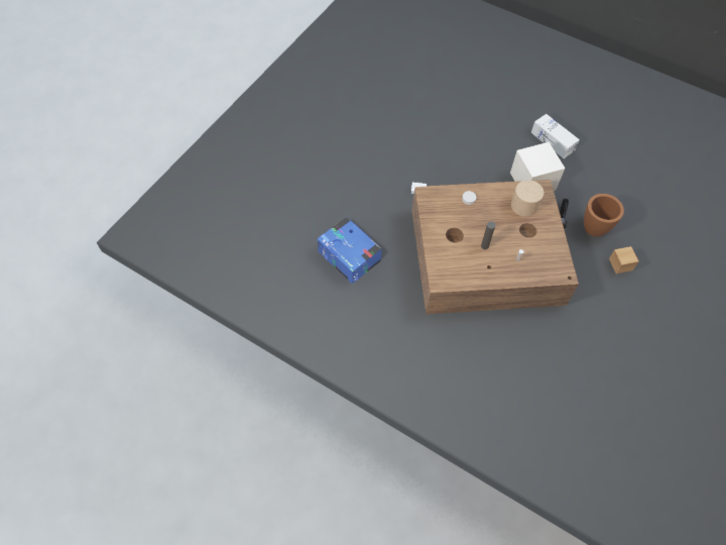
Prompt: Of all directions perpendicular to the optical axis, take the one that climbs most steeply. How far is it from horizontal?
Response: roughly 31 degrees

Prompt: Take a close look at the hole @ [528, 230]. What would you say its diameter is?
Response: roughly 2.6 cm

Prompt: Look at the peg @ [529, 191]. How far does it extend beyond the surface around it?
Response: roughly 3.5 cm

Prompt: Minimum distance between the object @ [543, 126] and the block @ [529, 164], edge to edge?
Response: roughly 3.8 cm

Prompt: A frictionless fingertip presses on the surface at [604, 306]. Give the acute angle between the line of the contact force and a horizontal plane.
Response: roughly 90 degrees

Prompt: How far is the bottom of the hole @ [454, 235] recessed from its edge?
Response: roughly 2.6 cm

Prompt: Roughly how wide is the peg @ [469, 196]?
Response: roughly 2.0 cm

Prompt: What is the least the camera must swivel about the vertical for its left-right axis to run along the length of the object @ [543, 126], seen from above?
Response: roughly 50 degrees

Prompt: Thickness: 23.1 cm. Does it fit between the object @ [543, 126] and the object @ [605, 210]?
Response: no

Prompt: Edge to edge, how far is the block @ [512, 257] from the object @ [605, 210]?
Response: roughly 4.9 cm

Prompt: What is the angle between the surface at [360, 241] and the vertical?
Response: roughly 90 degrees

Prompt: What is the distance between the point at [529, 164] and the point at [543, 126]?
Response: roughly 11.3 cm

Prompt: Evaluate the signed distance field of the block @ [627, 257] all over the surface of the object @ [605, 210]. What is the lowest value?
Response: roughly 3.3 cm

